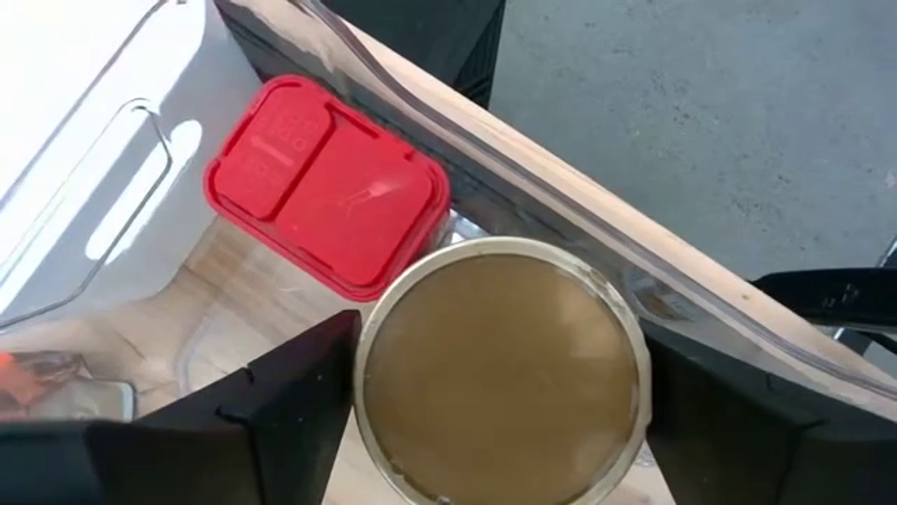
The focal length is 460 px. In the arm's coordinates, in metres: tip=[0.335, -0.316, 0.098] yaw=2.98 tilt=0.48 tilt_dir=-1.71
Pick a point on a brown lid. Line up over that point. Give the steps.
Brown lid: at (502, 372)
Going straight down, the gripper lands at: (493, 333)
Gap right in the picture ≈ 0.000 m
Gap up in the picture ≈ -0.005 m
Picture right, in the arm's axes = (cos(yaw), sin(yaw)) = (cos(2.98), sin(2.98)) = (-0.987, 0.161)
Picture up, in the arm's axes = (-sin(yaw), cos(yaw)) = (-0.161, -0.987)
Move = gap right × picture right + gap up × picture up = 0.000 × (-0.987, 0.161) + (-0.005) × (-0.161, -0.987) = (0.001, 0.005) m
Goal = tip + move = (0.335, -0.316) + (0.001, 0.005) = (0.336, -0.311) m
Length of the move = √(0.001² + 0.005²) = 0.005 m
Lined up before the move (within 0.02 m)? 0.005 < 0.02, so yes
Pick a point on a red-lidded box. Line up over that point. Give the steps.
Red-lidded box: at (327, 183)
Going straight down, the gripper lands at: (493, 333)
Gap right in the picture ≈ -0.046 m
Gap up in the picture ≈ 0.042 m
Picture right, in the arm's axes = (cos(yaw), sin(yaw)) = (cos(2.98), sin(2.98)) = (-0.987, 0.161)
Picture up, in the arm's axes = (-sin(yaw), cos(yaw)) = (-0.161, -0.987)
Move = gap right × picture right + gap up × picture up = -0.046 × (-0.987, 0.161) + 0.042 × (-0.161, -0.987) = (0.039, -0.049) m
Goal = tip + move = (0.335, -0.316) + (0.039, -0.049) = (0.374, -0.365) m
Length of the move = √(0.039² + (-0.049)²) = 0.063 m
Lined up before the move (within 0.02 m)? 0.063 ≥ 0.02, so no
